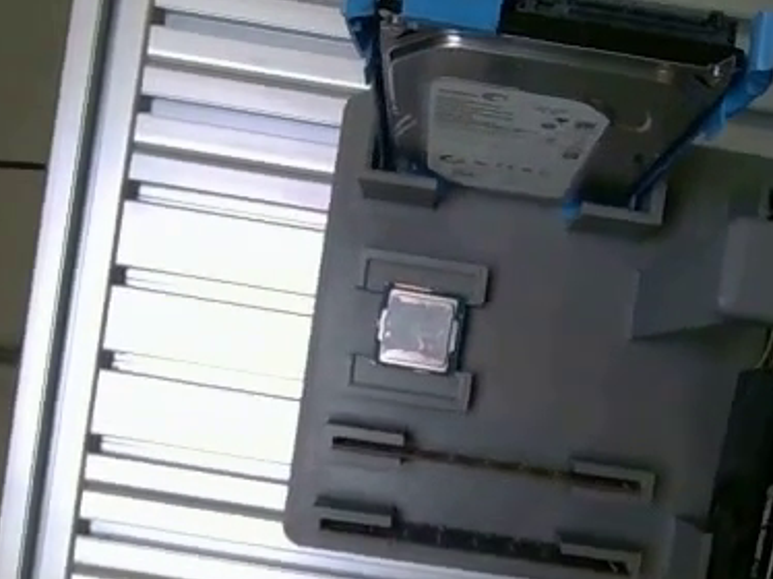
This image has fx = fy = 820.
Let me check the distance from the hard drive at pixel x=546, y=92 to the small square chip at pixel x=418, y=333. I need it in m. 0.134 m.
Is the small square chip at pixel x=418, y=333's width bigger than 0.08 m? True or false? False.
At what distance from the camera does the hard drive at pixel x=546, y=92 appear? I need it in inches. 9.7 in.
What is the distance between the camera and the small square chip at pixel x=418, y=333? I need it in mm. 358 mm.
